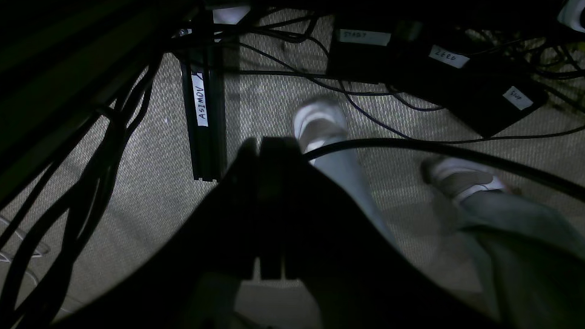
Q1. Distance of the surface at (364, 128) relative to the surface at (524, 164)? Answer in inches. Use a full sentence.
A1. distance from the surface at (524, 164) to the surface at (364, 128) is roughly 13.7 inches

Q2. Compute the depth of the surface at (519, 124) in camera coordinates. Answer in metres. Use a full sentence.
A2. The surface at (519, 124) sits 0.635 metres from the camera.

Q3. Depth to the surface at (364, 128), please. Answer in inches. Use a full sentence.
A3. Seen from the camera, the surface at (364, 128) lies at a depth of 25.7 inches.

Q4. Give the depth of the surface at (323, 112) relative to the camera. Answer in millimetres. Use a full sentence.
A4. In camera coordinates, the surface at (323, 112) has a depth of 612 millimetres.

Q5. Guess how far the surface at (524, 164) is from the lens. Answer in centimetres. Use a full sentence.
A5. The z-distance from the camera to the surface at (524, 164) is 67.9 centimetres.

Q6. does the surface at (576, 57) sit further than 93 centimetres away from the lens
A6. nope

